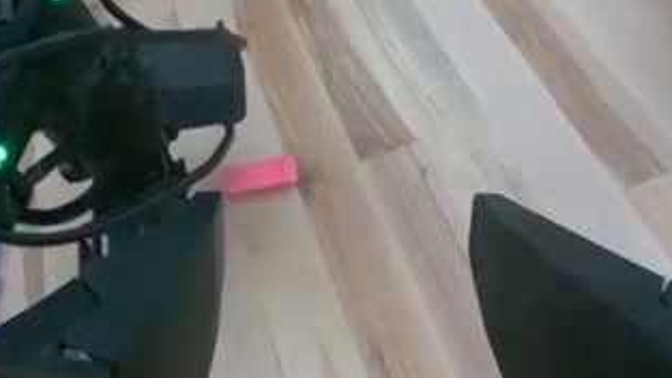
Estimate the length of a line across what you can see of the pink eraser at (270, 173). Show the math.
Physical size ≈ 5.2 cm
Endpoints: (223, 186), (298, 167)
Size in the image = √((298 − 223)² + (186 − 167)²) = 77 px
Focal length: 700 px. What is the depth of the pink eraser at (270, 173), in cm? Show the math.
Depth = focal length × physical size ÷ size in the image = 700 × 5.2 ÷ 77 = 47.3 cm
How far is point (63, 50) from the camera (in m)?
0.31
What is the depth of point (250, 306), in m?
0.42
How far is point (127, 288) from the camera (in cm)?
7.2
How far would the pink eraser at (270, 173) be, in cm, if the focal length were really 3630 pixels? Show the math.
Depth = focal length × physical size ÷ size in the image = 3630 × 5.2 ÷ 77 = 245.1 cm
